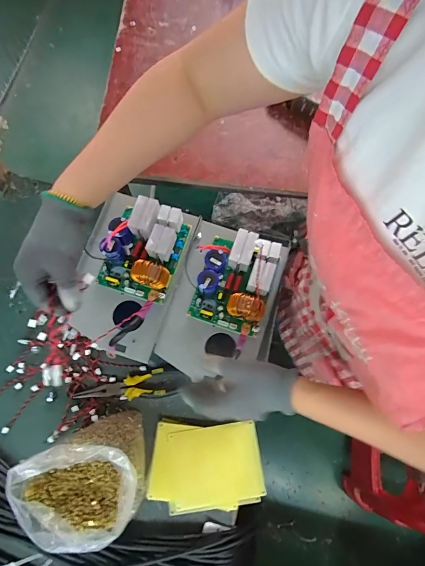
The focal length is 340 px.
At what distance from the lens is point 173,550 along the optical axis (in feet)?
1.71

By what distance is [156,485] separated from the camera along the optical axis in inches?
22.38

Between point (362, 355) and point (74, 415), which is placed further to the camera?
point (74, 415)

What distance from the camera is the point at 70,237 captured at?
15.08 inches

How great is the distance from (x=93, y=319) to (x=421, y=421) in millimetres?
499

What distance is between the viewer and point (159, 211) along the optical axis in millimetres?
559

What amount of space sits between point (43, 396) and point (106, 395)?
119mm

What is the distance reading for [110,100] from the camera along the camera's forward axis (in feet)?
2.36

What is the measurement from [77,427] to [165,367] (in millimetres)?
188

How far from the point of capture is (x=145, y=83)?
38.7cm

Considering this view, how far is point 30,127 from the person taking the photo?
173.3cm

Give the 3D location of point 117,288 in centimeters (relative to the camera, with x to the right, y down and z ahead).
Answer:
(-16.1, 1.2, 58.4)

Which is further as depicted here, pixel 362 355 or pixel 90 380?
pixel 90 380

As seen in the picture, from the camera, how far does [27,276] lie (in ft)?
1.30

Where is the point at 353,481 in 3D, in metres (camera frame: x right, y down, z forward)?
(0.508, 0.718, 1.175)

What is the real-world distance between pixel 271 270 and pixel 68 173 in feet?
0.99

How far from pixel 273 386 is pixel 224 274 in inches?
9.51

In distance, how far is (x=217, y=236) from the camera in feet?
2.00

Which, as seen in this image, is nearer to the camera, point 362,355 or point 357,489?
point 362,355

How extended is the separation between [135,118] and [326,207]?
249 millimetres

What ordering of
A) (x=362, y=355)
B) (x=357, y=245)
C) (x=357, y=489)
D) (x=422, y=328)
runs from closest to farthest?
1. (x=422, y=328)
2. (x=357, y=245)
3. (x=362, y=355)
4. (x=357, y=489)

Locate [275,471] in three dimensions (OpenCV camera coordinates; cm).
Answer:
(24.2, 73.1, 126.6)

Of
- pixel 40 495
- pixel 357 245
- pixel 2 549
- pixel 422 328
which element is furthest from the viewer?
pixel 2 549
